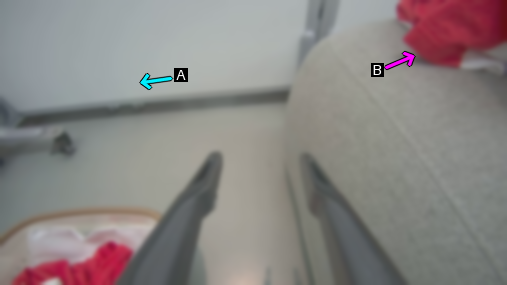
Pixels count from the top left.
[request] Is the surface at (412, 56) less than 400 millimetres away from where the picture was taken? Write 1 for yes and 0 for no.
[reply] 1
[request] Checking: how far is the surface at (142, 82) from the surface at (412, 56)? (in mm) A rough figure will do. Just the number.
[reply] 628
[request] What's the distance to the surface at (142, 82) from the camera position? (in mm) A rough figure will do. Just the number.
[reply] 572
